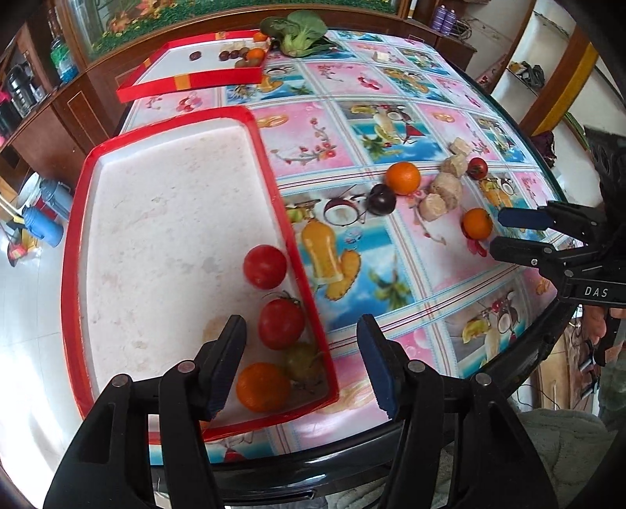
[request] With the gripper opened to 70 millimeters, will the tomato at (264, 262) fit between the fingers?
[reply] yes
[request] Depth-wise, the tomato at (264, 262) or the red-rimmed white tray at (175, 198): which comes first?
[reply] the tomato
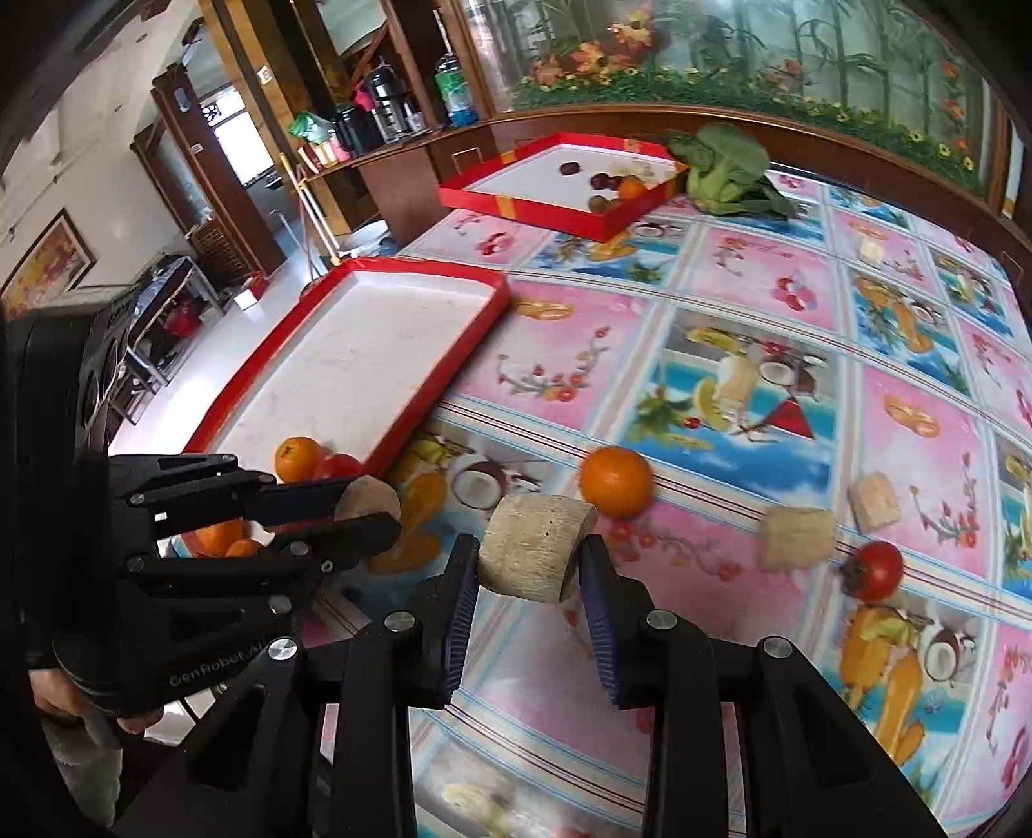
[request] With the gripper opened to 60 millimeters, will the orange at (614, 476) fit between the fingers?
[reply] yes
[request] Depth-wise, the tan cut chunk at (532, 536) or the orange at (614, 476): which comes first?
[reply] the tan cut chunk
